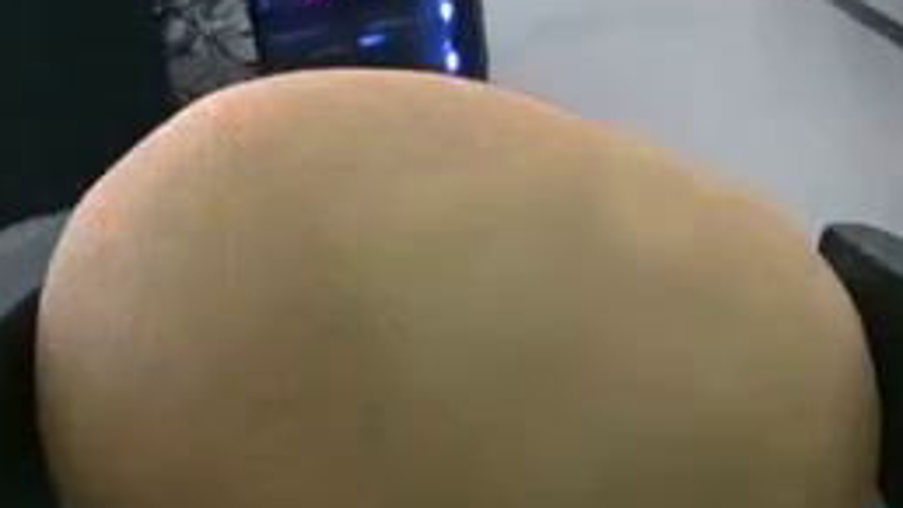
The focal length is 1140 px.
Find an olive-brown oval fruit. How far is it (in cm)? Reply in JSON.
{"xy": [456, 376], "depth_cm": 7.8}
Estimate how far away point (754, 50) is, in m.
2.610
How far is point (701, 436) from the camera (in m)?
0.079
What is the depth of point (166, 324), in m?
0.081
